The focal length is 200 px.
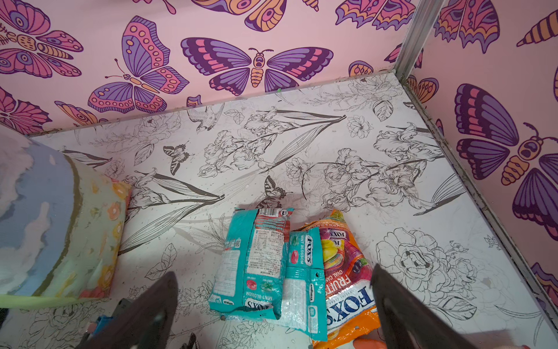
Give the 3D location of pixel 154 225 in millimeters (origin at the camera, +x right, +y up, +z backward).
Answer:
(-246, -108, -406)

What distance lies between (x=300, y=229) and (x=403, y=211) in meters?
0.19

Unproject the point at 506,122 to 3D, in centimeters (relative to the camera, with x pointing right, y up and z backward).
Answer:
(39.5, 7.4, -33.3)

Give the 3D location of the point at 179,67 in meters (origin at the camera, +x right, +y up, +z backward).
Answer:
(-0.245, 0.251, -0.513)

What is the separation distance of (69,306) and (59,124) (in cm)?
54.3

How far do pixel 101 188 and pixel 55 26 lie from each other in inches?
14.34

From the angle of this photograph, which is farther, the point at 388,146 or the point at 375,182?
the point at 388,146

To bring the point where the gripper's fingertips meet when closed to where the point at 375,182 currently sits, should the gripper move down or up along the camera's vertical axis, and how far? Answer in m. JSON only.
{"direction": "up", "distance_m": 0.027}

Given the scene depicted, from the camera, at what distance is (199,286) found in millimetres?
339

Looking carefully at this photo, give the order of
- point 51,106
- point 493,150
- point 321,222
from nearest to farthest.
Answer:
point 321,222 → point 493,150 → point 51,106

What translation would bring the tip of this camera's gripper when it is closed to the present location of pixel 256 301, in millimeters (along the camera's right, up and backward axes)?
(-22, -112, -165)

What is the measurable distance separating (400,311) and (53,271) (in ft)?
1.32

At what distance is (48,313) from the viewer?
0.35 m

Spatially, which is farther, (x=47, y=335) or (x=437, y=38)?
(x=437, y=38)

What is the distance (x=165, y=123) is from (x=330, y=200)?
18.99 inches

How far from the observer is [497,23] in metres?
0.33

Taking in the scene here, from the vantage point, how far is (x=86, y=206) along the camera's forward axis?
0.31m

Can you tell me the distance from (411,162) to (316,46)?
1.131 ft

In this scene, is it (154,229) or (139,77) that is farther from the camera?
(139,77)

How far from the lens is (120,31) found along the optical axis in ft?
1.44

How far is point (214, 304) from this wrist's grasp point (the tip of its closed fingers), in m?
0.26

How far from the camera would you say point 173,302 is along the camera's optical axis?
0.09 metres

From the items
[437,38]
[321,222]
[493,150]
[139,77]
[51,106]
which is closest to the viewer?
[321,222]

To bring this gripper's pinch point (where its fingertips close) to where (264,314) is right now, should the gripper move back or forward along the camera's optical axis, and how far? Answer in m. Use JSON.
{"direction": "forward", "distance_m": 0.148}

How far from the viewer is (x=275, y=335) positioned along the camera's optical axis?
29.4cm

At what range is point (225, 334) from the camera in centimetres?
30.2

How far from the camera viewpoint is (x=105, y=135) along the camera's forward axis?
563 mm
